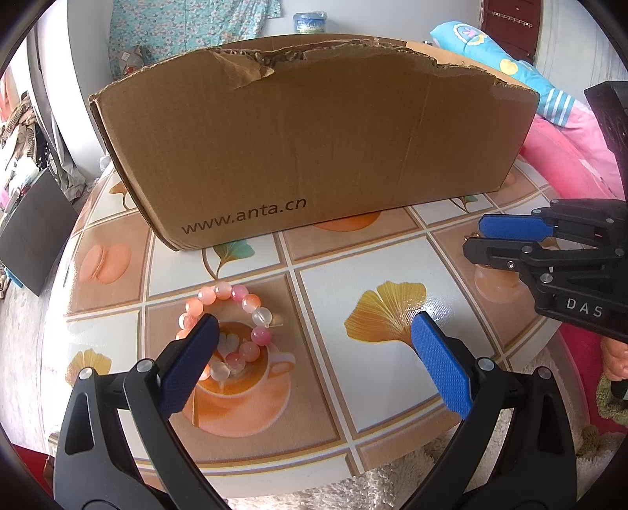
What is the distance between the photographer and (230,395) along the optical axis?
95 millimetres

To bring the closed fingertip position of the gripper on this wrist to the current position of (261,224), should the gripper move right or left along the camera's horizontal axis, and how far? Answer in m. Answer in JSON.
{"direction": "left", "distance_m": 0.033}

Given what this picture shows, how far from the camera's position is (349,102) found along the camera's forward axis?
96 millimetres

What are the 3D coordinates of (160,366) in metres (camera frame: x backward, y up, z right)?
(-0.065, -0.042, -0.055)

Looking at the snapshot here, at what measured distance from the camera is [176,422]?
8.1 cm

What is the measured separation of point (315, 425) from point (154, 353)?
0.09m

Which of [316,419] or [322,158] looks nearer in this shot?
[316,419]

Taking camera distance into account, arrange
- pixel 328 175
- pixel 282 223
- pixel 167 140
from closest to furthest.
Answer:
pixel 167 140 < pixel 328 175 < pixel 282 223

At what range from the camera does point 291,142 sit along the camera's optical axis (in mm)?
107

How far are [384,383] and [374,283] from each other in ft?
0.18

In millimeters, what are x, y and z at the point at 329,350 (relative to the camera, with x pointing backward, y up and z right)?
(-110, -49, 7)

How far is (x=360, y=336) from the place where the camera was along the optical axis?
0.12 metres

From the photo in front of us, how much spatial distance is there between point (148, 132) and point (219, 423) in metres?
0.14

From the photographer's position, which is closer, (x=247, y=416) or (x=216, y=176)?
(x=247, y=416)

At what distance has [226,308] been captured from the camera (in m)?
0.12

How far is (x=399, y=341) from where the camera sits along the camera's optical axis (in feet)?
0.37

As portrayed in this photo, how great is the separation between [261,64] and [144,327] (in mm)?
150

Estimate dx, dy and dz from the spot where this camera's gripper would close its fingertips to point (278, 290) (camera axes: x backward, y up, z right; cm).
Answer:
(-0.1, 1.2, -2.0)

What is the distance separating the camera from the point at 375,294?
129 millimetres

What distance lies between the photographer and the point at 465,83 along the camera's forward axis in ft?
0.30

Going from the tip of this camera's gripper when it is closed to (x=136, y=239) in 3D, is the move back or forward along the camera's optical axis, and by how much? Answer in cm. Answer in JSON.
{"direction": "forward", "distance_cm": 2.3}

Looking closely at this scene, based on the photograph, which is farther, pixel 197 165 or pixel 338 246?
pixel 338 246

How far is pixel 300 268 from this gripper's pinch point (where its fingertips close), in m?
0.03

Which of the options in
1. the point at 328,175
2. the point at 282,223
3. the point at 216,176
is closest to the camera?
the point at 216,176

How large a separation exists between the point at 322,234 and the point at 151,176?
0.11 metres

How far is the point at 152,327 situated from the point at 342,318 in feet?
0.36

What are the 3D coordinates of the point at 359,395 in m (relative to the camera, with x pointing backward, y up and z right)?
(-0.096, -0.068, 0.020)
